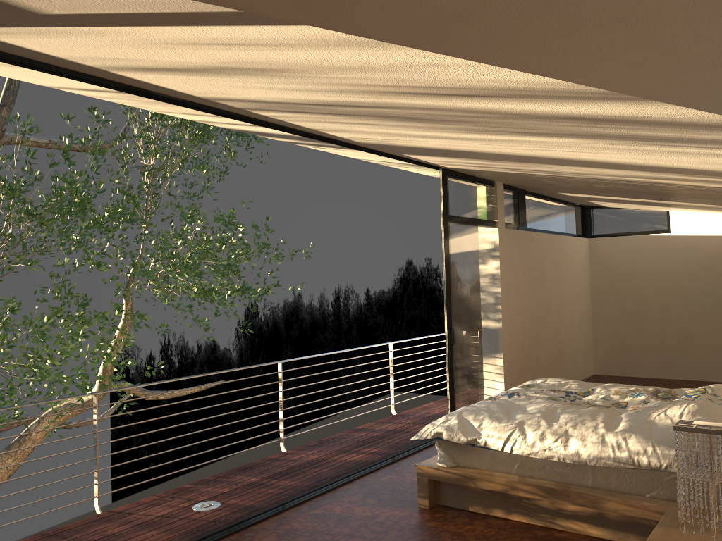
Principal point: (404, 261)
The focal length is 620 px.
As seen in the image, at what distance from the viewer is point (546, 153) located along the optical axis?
4.19m

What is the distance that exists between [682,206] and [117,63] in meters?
6.70

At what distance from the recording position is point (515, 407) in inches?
163

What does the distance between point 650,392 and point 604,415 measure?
799 millimetres

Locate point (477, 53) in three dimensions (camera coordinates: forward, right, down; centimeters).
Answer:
(206, 24, -69)

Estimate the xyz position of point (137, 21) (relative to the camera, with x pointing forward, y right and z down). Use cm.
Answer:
(205, -88, -79)

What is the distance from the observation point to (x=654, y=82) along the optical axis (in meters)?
2.26

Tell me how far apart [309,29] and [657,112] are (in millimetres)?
1518

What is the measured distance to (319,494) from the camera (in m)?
4.22

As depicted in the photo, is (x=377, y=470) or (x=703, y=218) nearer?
(x=377, y=470)

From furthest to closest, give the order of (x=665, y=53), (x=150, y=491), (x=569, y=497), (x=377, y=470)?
1. (x=150, y=491)
2. (x=377, y=470)
3. (x=569, y=497)
4. (x=665, y=53)

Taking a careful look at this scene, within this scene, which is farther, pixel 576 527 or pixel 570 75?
pixel 576 527

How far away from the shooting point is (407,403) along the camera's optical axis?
40886 millimetres

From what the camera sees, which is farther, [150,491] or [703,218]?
[150,491]

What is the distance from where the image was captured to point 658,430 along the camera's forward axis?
3.31 metres

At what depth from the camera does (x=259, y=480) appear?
4.59 m

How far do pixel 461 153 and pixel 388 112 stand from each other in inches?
57.1

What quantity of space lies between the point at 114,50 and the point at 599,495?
314 centimetres

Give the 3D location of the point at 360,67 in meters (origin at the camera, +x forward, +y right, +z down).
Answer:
(2.36, -0.17, -0.74)

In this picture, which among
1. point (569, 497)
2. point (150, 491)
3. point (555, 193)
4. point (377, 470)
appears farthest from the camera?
point (150, 491)

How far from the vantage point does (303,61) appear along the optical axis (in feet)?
7.75

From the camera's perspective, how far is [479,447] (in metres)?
3.79

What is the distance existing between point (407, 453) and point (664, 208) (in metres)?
5.02
